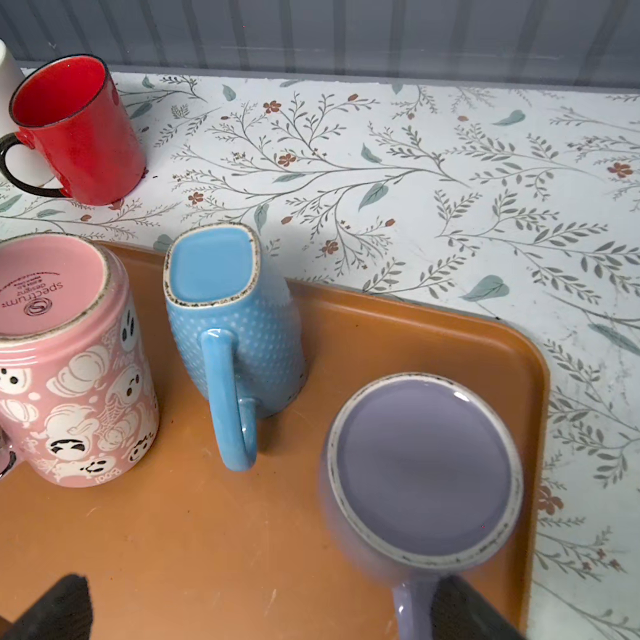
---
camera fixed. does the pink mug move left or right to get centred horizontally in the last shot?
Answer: right
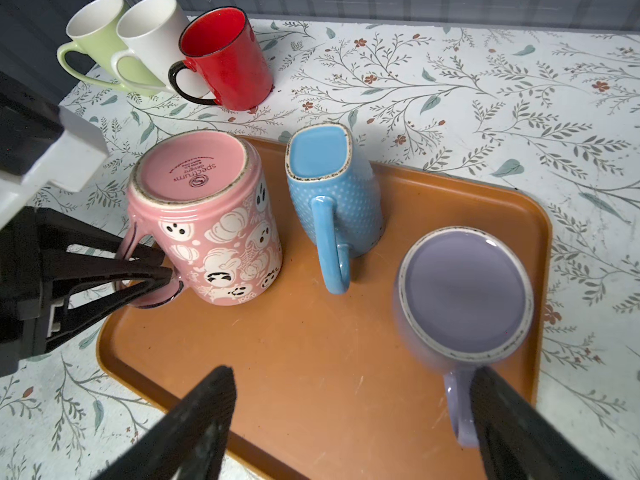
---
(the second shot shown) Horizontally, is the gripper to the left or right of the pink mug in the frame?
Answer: right
